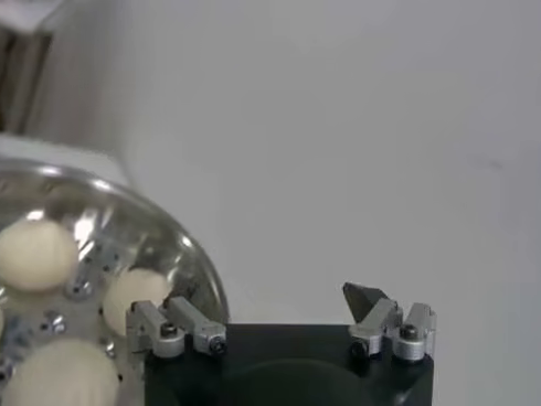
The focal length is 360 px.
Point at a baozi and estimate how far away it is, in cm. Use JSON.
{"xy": [32, 253], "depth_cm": 33.4}
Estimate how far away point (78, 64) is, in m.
1.165
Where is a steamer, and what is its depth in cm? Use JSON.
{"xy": [128, 209], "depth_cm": 42.4}
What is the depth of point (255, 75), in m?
0.605
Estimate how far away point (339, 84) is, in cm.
47.1
